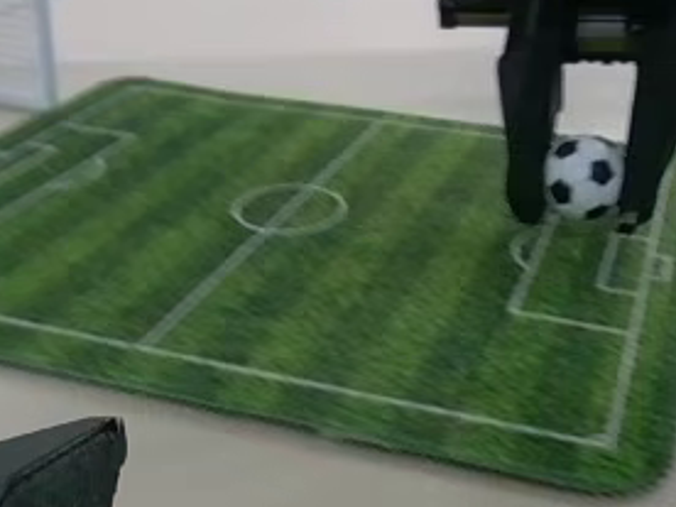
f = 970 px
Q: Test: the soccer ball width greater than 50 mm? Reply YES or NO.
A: NO
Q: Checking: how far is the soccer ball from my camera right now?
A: 269 mm
